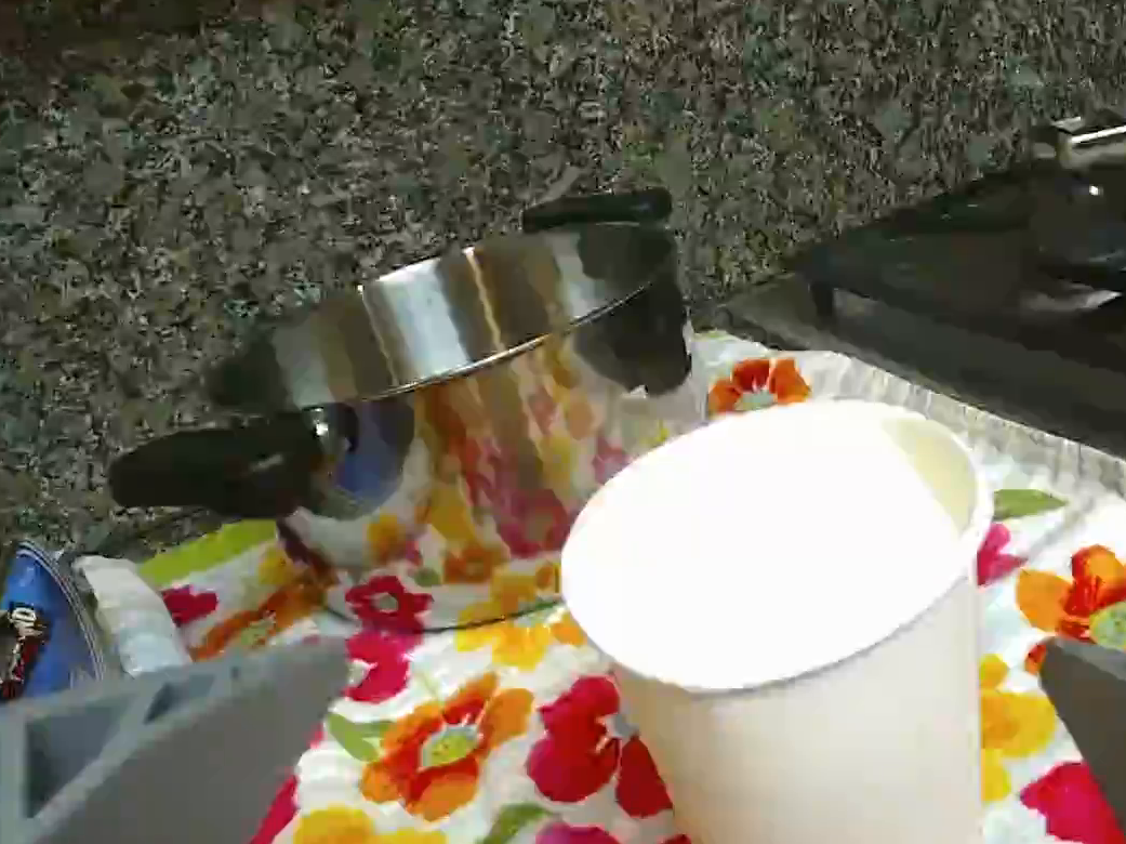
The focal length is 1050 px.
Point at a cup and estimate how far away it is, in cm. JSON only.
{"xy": [772, 580], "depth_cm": 22.9}
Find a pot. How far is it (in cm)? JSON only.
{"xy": [426, 438], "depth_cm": 33.8}
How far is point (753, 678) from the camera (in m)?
0.16
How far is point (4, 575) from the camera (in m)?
0.32
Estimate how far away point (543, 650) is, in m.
0.35
